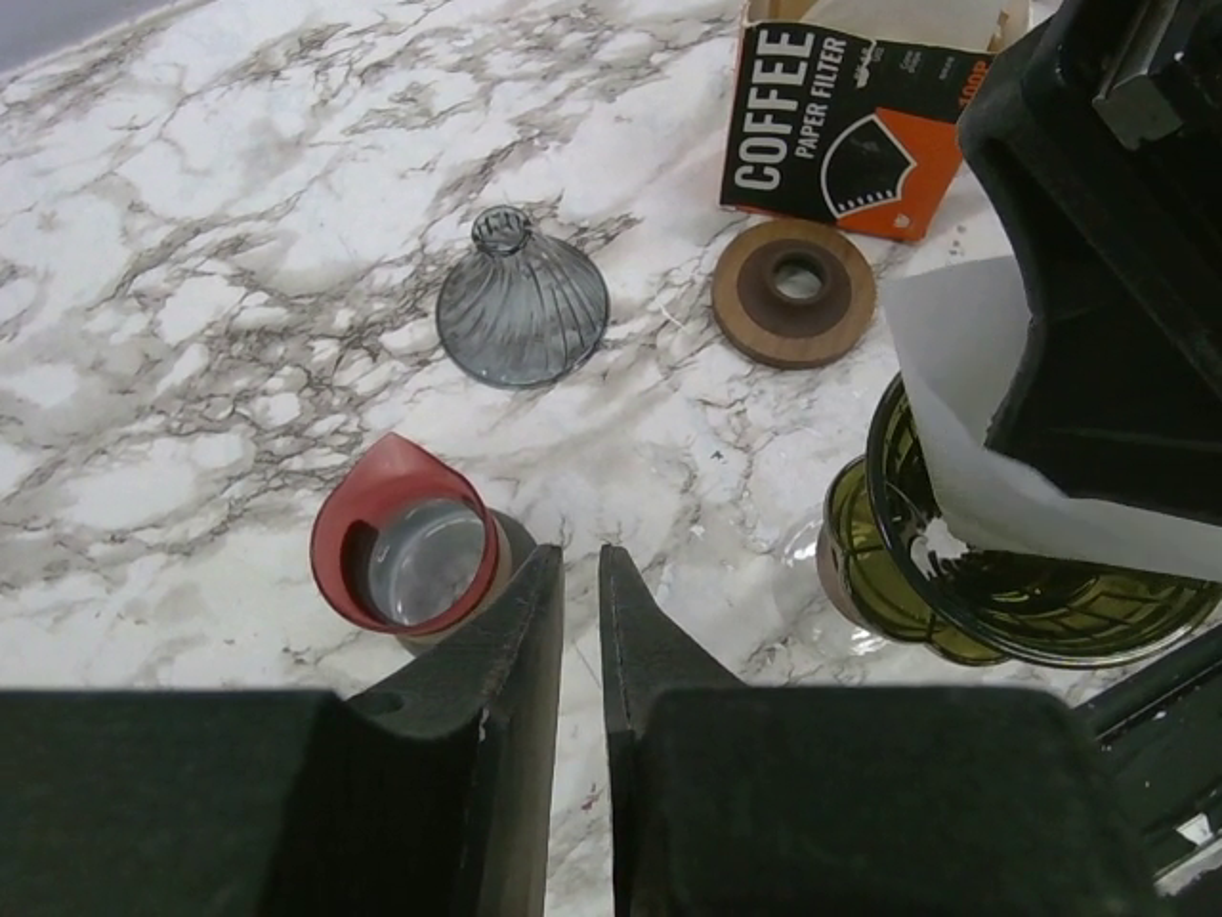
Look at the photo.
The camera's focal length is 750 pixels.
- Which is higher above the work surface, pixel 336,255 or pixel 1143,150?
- Pixel 1143,150 is higher.
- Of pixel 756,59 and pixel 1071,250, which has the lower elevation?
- Pixel 756,59 is lower.
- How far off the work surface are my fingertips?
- The drop is 27.2 cm.
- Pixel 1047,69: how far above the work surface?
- Its height is 34.3 cm.
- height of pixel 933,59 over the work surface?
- Its height is 12.8 cm.
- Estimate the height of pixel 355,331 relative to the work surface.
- It's 0.0 cm up.
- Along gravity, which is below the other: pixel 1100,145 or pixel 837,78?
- Pixel 837,78 is lower.
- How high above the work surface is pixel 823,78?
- It's 10.5 cm up.
